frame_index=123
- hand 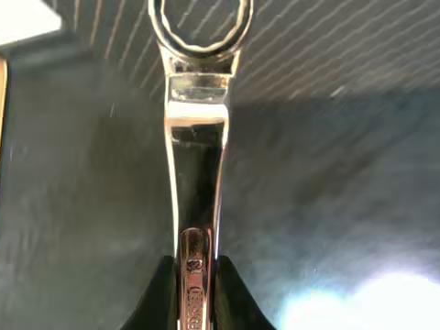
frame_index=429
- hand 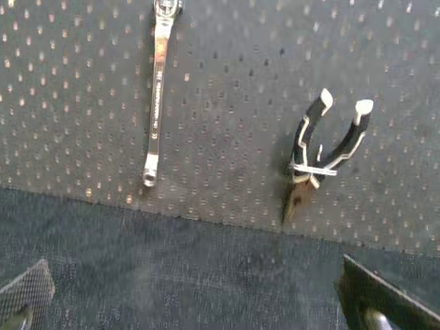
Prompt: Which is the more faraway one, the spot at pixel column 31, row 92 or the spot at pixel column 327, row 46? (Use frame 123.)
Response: the spot at pixel column 31, row 92

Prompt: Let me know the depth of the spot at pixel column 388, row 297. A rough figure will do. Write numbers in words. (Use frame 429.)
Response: seven centimetres

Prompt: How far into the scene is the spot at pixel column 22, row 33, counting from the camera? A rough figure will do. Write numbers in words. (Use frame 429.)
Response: twenty-eight centimetres

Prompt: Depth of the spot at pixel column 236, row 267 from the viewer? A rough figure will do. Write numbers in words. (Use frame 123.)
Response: thirty-nine centimetres

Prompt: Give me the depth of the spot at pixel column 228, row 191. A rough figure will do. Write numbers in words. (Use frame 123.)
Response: forty-one centimetres

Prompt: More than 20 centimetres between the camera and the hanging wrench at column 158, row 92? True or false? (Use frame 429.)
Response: true

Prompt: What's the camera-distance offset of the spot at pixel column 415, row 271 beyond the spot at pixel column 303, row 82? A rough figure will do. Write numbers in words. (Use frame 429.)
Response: six centimetres

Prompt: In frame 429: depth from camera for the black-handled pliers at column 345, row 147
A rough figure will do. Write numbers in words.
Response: thirty centimetres

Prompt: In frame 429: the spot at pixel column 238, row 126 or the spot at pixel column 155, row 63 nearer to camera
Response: the spot at pixel column 155, row 63

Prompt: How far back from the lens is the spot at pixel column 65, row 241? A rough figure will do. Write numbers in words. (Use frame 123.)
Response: forty-six centimetres

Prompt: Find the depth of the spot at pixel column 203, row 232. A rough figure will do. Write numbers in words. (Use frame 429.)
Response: thirty-five centimetres

